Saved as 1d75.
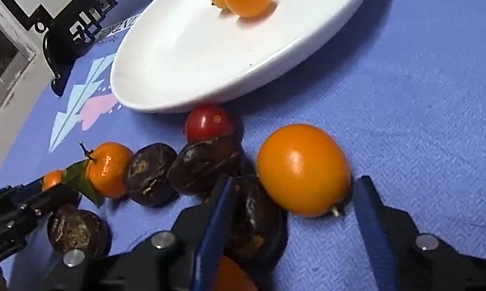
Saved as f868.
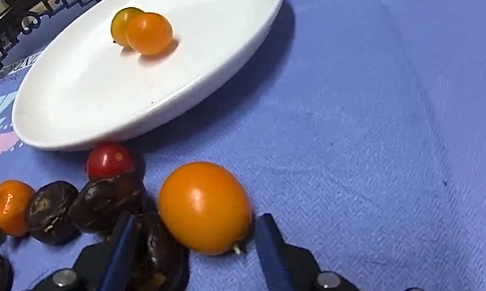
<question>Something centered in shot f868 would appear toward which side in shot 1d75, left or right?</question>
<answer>right</answer>
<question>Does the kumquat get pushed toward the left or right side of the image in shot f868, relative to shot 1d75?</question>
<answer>left</answer>
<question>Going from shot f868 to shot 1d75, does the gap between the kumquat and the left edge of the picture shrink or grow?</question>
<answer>grow</answer>
